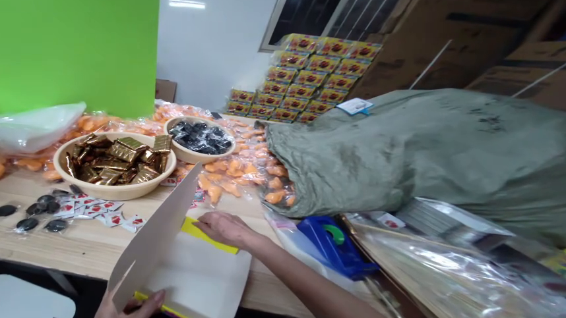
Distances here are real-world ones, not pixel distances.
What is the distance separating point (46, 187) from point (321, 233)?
66.7 cm

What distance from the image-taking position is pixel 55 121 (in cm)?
39.7

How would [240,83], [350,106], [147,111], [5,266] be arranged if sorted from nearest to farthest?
[5,266] < [147,111] < [350,106] < [240,83]

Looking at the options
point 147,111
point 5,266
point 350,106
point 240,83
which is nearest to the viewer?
point 5,266

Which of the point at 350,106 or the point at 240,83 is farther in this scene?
the point at 240,83

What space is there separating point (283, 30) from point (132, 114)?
1.794 metres

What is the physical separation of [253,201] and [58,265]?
477 mm

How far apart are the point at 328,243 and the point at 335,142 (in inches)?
18.84

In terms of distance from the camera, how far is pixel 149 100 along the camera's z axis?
720mm

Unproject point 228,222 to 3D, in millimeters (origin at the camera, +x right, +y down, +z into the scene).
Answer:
(-87, 150, 361)

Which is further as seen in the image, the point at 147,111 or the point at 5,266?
the point at 147,111

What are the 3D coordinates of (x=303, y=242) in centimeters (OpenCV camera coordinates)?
(4.1, 24.6, 51.8)

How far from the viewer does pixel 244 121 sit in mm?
1175

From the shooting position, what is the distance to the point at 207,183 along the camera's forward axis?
548 mm

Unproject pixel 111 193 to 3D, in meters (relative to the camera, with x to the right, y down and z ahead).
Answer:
(-0.369, 0.106, 0.363)

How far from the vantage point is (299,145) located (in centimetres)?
92.2

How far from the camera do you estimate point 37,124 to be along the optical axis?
0.370m

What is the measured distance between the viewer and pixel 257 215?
0.559 metres

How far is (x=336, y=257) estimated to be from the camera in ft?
1.633

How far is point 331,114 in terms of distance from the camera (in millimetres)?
1074

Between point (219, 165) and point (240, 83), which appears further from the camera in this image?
point (240, 83)

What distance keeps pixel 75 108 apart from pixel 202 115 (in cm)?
50.8

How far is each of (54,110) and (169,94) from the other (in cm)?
154.0
